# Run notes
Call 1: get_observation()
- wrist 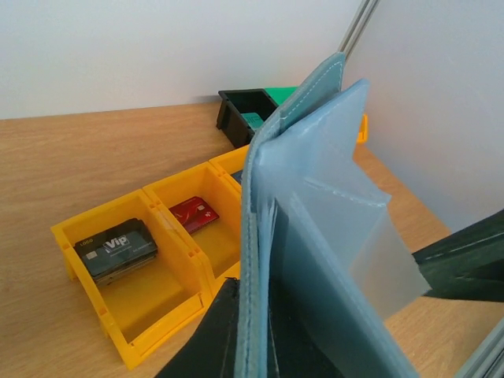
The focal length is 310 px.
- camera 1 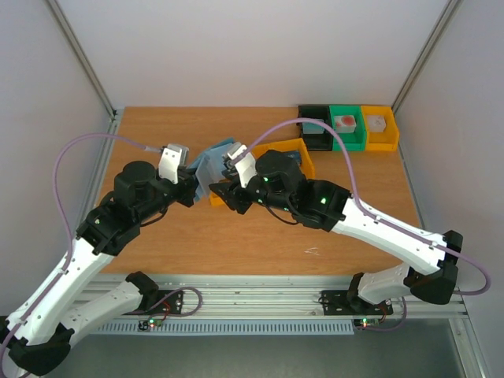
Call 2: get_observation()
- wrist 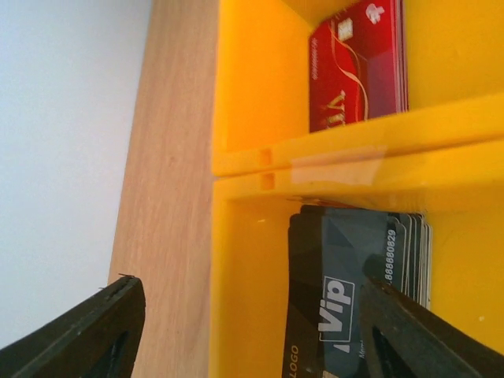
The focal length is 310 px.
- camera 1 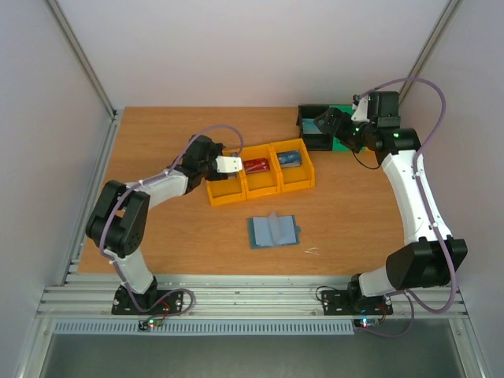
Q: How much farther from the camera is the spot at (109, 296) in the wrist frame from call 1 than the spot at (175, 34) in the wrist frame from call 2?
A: 5.2 cm
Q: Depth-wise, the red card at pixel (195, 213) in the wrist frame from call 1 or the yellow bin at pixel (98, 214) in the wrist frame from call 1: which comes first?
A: The yellow bin
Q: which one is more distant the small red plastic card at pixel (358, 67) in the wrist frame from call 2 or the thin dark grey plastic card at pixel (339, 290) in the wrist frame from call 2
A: The small red plastic card
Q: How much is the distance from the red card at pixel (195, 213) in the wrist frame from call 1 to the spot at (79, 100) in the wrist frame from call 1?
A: 32.3 cm
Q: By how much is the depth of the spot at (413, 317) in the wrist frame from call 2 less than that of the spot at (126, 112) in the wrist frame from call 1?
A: 57.0 cm
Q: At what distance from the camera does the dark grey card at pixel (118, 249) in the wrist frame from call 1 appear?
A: 39.9 cm
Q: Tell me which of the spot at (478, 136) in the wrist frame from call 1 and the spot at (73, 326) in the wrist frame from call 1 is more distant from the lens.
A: The spot at (478, 136) in the wrist frame from call 1
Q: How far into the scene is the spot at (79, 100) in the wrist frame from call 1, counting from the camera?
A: 58.2 cm
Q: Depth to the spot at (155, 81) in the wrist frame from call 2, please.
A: 36.1 cm
